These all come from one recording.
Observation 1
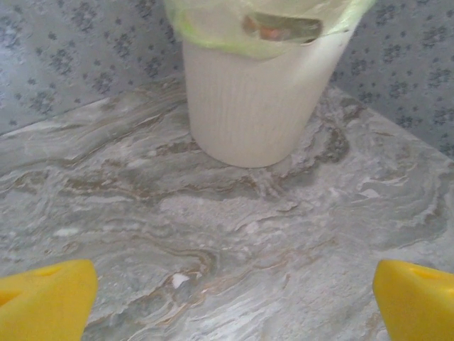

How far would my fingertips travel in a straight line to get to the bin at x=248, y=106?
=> ~31.8 cm
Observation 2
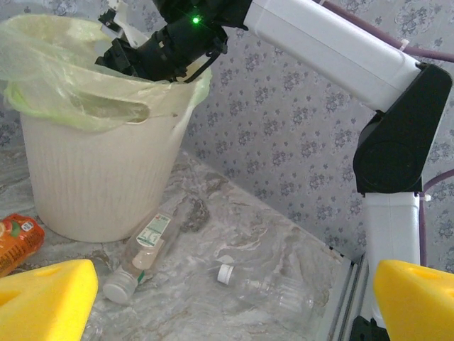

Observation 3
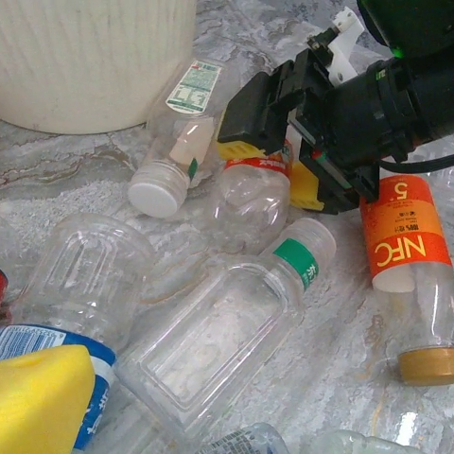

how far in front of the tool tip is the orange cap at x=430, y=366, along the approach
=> ~10.3 cm
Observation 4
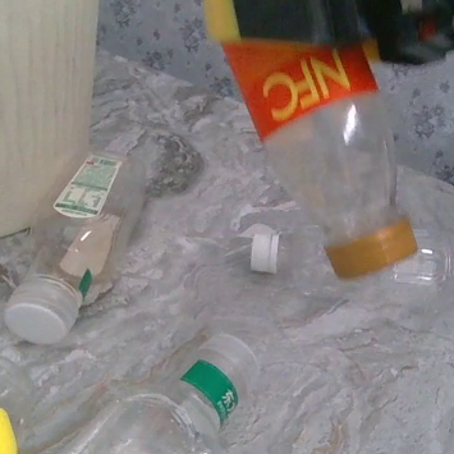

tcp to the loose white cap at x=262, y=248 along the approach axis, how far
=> ~29.1 cm
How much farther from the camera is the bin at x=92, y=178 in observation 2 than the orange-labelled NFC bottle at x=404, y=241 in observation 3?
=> 12.4 cm
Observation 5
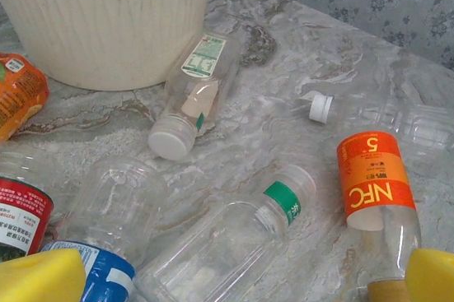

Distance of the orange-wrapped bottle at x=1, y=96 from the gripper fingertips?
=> ~28.6 cm
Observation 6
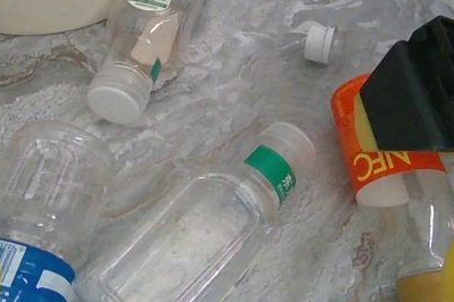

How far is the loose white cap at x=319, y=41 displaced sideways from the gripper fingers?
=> 8.3 cm to the right
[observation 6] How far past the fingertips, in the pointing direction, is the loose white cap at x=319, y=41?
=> ~28.5 cm
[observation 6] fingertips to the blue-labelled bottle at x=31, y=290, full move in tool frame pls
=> 8.3 cm to the left, 9.0 cm down and 7.1 cm forward
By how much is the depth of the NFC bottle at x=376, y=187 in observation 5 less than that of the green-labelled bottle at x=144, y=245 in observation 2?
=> 16.1 cm
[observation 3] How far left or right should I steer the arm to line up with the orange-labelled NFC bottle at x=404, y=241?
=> 9.0 cm to the right
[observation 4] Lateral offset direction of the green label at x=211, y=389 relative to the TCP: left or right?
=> left
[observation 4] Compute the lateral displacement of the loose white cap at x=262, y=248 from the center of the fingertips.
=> 0.1 cm to the right
